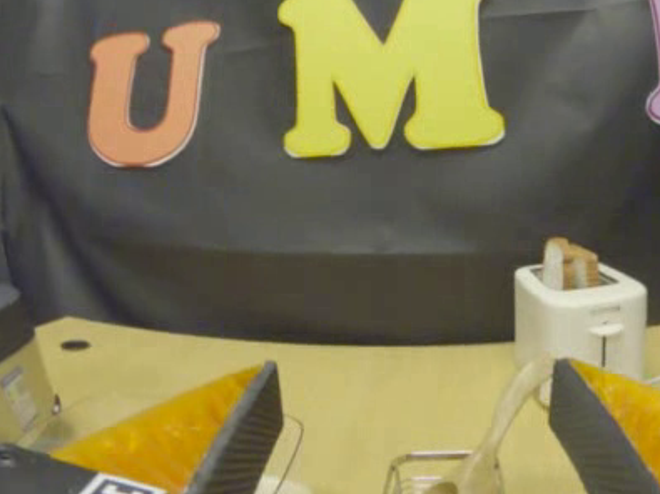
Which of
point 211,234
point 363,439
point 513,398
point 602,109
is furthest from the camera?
point 211,234

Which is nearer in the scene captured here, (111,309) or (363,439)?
(363,439)

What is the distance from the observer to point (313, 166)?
87.5 centimetres

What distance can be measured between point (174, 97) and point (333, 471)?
81.4cm

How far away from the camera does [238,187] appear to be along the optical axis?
3.061 ft

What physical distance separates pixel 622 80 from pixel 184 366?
798mm

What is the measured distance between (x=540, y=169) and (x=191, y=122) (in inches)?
24.58

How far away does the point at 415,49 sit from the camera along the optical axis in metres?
0.776

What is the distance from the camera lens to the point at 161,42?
1.019m

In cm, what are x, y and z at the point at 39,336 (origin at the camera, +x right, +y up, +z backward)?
(-57.9, -21.9, -96.9)

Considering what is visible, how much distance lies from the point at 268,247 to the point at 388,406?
1.277 ft

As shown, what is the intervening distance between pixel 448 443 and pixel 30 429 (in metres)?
0.417

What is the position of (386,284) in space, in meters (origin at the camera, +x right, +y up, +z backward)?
(0.087, -0.066, -0.847)

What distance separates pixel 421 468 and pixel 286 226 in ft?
1.950

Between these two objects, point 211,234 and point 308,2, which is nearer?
point 308,2

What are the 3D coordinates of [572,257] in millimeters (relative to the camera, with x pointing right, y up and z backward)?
(283, -20, -603)

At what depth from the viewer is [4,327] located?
1.469 ft

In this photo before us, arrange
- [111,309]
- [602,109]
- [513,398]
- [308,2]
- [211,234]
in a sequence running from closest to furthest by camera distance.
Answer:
[513,398], [602,109], [308,2], [211,234], [111,309]

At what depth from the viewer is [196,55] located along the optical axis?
978 millimetres

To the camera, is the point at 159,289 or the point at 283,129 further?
the point at 159,289

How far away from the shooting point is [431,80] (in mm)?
771

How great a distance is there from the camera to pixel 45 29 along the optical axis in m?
1.156

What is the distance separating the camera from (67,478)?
0.272 feet
